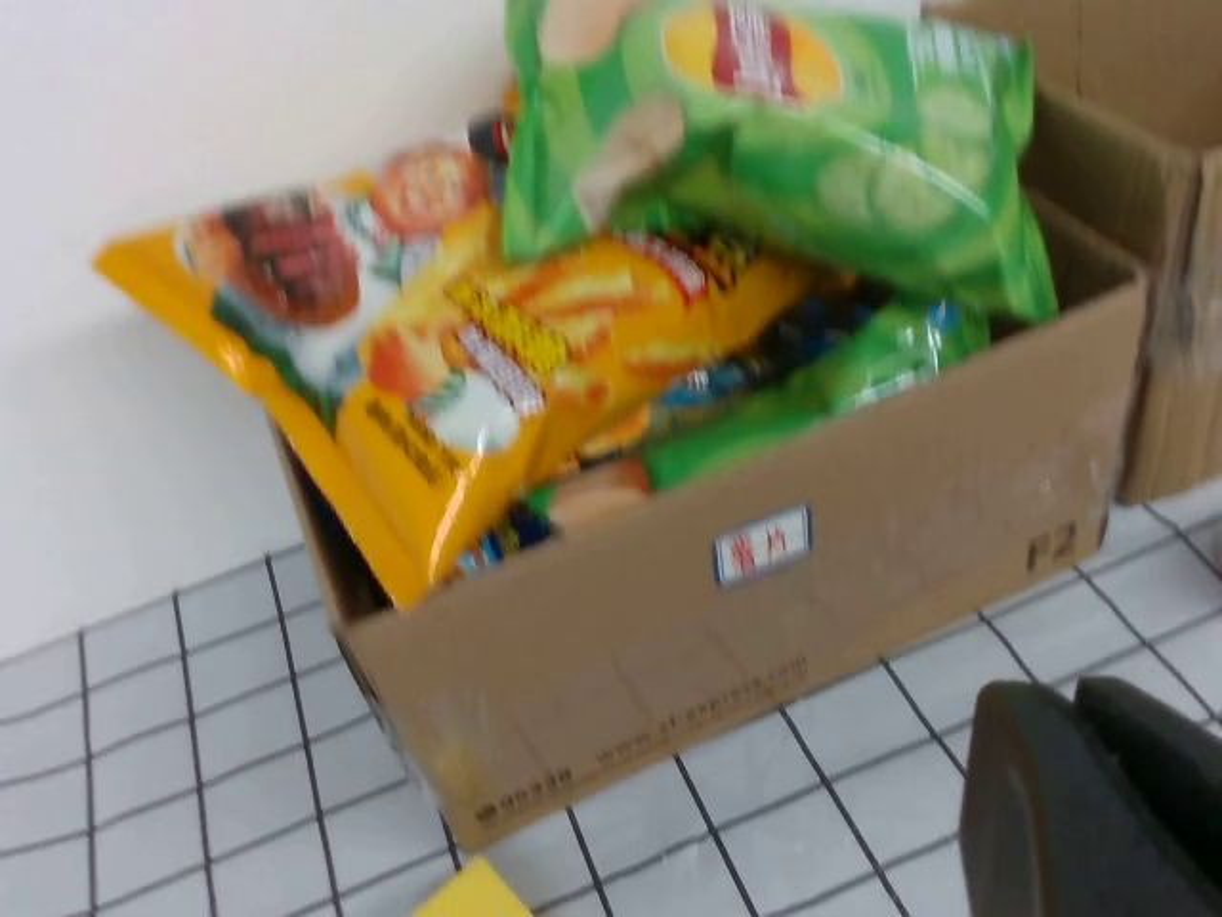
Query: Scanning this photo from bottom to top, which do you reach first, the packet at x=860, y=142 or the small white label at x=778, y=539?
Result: the small white label
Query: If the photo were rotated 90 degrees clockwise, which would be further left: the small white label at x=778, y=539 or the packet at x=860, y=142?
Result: the small white label
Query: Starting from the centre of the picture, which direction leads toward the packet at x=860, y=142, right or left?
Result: right
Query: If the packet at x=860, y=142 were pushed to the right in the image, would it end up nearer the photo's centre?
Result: no
